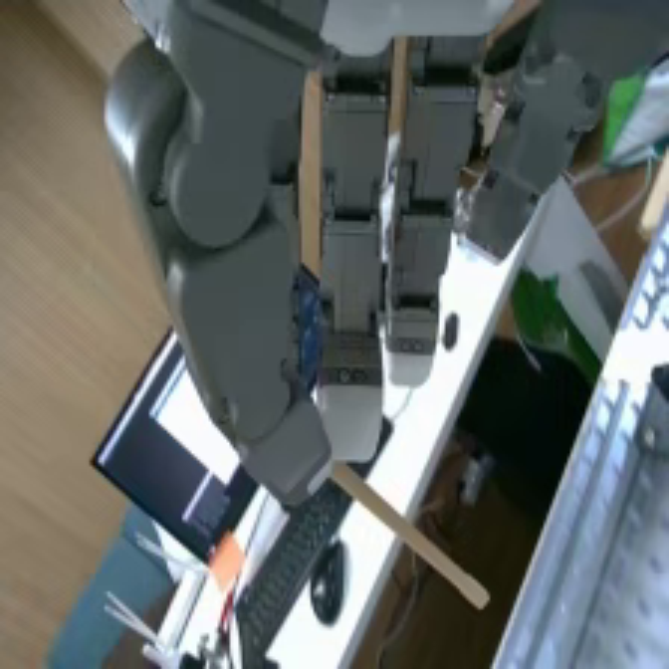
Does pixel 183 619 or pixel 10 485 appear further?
pixel 10 485

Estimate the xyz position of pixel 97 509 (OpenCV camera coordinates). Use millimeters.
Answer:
(-1366, 751, 2294)

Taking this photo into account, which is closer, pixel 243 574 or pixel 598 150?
pixel 243 574

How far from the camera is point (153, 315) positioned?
2.436 metres

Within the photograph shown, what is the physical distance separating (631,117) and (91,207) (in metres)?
2.666

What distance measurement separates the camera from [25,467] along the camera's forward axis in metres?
2.194

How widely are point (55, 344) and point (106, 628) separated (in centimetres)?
119.4

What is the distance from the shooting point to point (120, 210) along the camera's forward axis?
2.363 m

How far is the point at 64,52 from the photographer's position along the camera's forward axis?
2.245 m

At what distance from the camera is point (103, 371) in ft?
7.648

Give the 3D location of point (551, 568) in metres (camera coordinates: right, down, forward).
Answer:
(0.192, 0.161, 0.367)

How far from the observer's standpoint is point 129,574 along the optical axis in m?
2.205

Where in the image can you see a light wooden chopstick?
[416, 539]

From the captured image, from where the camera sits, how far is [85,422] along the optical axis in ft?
7.526

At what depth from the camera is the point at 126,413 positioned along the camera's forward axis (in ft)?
2.895

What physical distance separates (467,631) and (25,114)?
2.782m

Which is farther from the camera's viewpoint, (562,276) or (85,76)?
(85,76)

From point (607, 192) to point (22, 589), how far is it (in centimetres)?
323.2
